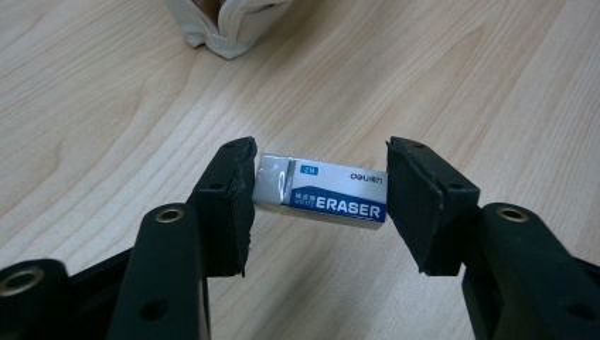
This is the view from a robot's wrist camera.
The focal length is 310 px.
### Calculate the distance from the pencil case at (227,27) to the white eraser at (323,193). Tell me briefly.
11.4cm or so.

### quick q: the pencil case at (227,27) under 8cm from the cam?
nope

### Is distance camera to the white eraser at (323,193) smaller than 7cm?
nope

